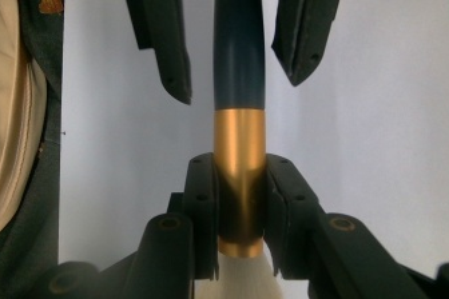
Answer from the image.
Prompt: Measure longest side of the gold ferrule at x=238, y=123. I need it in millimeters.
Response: About 39 mm

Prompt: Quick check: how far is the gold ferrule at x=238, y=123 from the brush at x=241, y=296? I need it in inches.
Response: About 2 in

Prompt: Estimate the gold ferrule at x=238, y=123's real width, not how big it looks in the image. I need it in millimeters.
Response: About 12 mm

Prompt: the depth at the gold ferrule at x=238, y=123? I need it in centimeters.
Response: About 8 cm

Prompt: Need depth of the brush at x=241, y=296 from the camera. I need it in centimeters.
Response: About 8 cm

